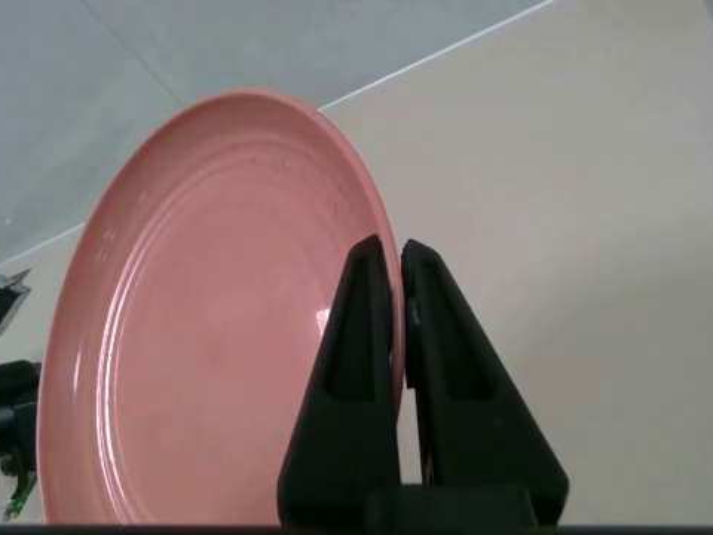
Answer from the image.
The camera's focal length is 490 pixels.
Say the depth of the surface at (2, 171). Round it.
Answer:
The camera is 36 inches from the surface at (2, 171).
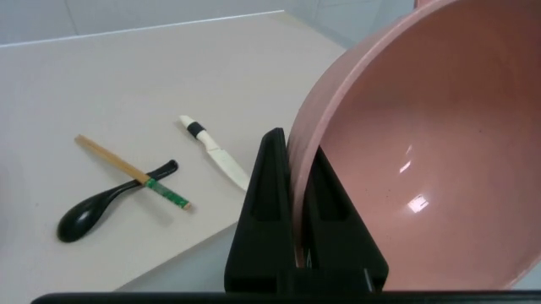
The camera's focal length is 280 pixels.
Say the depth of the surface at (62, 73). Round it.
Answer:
The camera is 21 inches from the surface at (62, 73).
